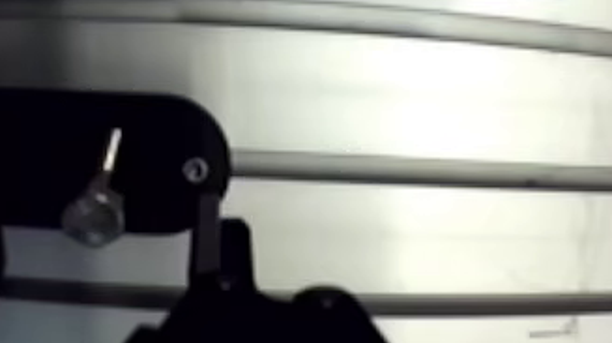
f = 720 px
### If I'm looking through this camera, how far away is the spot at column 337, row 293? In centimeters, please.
12.8cm

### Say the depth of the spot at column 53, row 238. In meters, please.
0.236m

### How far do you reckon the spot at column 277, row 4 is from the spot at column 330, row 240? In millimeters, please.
82mm

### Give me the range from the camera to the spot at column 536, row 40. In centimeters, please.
24.2cm

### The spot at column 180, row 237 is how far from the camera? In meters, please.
0.242m

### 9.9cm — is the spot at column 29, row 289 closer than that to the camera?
No

